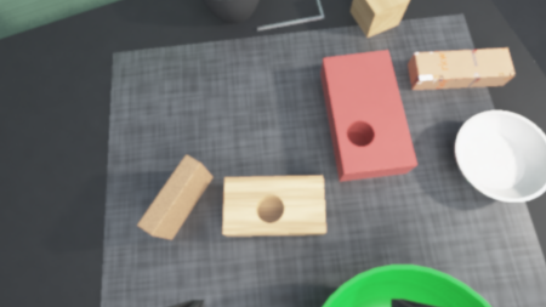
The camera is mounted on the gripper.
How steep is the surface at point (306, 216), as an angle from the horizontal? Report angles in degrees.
0
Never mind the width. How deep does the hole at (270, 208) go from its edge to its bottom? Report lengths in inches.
0.8
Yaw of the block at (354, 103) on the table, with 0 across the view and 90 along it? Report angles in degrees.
83
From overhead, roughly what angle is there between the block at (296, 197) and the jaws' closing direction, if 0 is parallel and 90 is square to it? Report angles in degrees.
0
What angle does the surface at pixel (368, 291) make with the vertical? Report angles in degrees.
38
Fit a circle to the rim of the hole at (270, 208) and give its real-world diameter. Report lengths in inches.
1.0
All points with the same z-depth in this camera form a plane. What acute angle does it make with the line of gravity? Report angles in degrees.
72
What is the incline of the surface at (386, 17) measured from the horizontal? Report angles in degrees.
90
